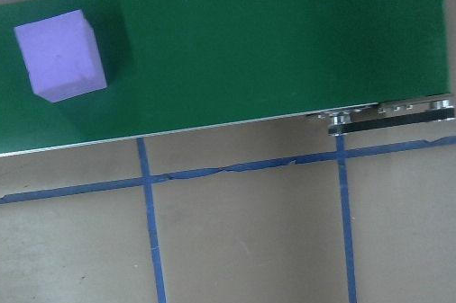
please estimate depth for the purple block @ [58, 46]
39.3 centimetres
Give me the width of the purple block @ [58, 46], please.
6.9 centimetres
